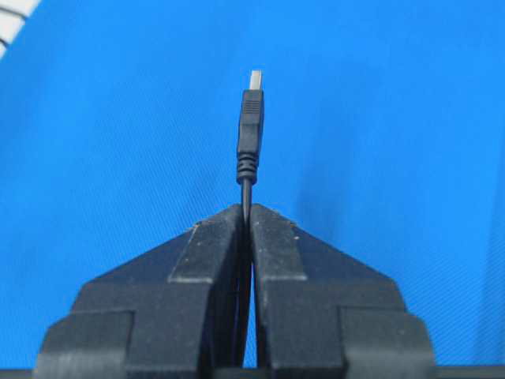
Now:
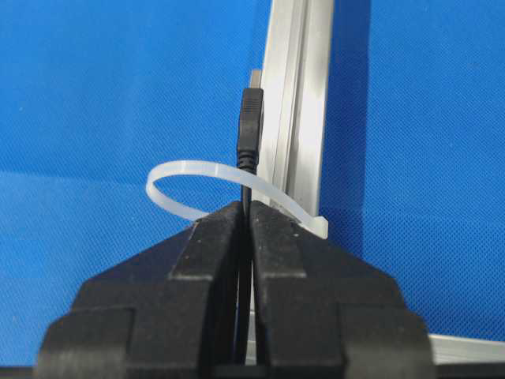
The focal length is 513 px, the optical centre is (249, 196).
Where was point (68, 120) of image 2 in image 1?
out of view
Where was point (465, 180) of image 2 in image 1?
out of view
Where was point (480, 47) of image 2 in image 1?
out of view
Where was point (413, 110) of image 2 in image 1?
out of view
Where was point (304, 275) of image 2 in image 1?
on the gripper
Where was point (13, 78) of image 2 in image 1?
out of view
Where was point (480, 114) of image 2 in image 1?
out of view
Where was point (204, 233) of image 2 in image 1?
on the gripper
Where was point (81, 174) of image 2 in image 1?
out of view
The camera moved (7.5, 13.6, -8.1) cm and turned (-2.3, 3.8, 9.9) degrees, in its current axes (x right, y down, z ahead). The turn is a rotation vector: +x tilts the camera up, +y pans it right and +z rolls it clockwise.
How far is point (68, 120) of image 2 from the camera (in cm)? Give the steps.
Same point in image 1: out of view, so can't triangulate
Depth by eye ≈ 25.2 cm
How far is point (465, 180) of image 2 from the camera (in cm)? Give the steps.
Same point in image 1: out of view, so can't triangulate
Depth by eye ≈ 23.5 cm
